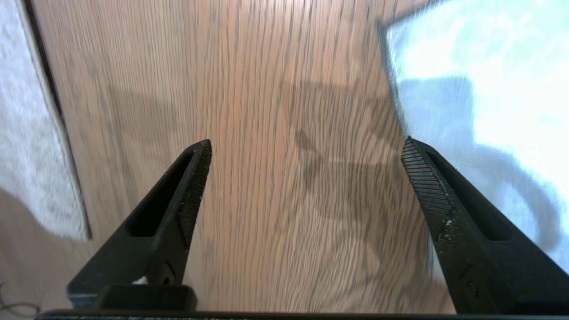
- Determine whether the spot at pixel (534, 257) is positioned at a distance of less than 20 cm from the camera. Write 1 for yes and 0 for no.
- 1
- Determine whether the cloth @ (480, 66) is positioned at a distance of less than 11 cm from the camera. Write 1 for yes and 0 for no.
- 0
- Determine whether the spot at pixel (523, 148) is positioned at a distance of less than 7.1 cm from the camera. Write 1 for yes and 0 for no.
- 0
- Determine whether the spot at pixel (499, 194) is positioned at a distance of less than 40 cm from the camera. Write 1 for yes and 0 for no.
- 1
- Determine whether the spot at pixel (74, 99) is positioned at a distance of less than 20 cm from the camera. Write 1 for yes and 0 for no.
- 0
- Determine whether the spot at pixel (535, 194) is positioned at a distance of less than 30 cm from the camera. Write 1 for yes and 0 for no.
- 1
